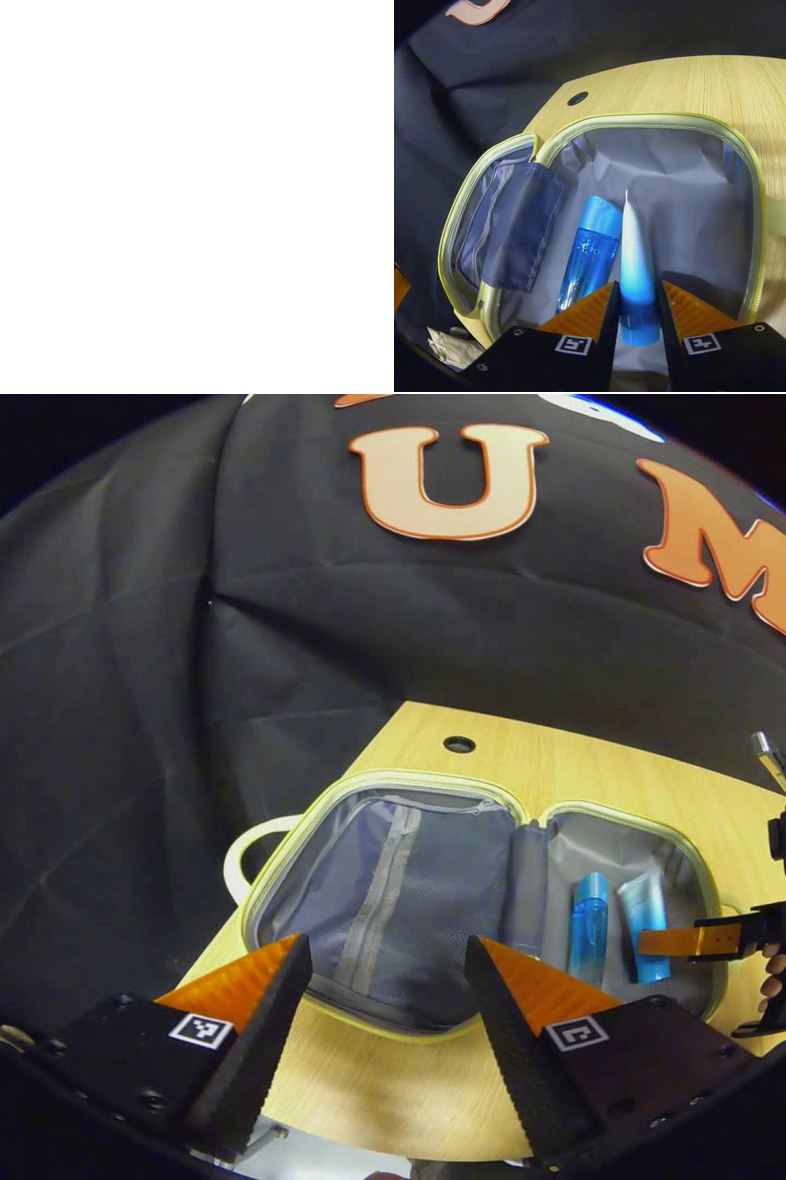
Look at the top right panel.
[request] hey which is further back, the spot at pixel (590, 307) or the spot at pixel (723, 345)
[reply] the spot at pixel (590, 307)
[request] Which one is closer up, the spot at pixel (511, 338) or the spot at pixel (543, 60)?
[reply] the spot at pixel (511, 338)
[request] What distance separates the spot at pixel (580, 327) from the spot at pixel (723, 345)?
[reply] 6.8 centimetres
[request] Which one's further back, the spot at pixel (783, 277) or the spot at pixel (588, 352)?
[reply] the spot at pixel (783, 277)
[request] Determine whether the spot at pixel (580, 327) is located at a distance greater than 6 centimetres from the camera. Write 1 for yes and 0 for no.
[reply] 1
